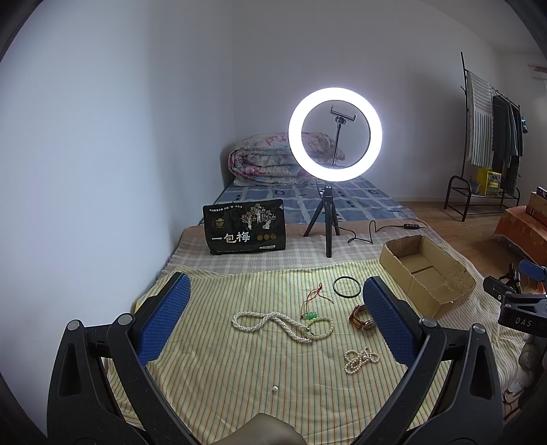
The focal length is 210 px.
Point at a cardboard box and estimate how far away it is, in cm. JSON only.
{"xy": [437, 283], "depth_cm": 41.0}
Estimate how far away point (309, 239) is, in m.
0.69
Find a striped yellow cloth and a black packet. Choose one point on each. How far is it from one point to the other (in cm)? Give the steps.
Striped yellow cloth: pixel (217, 374), depth ≈ 26.9 cm
Black packet: pixel (236, 227), depth ≈ 60.2 cm
Offset across the image ≈ 23.2 cm
Depth offset = 60.2 - 26.9 = 33.3 cm
Distance = sqrt(offset across the image^2 + depth offset^2) = sqrt(23.2^2 + 33.3^2) = 40.6 cm
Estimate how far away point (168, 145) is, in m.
0.60
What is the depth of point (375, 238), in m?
0.66
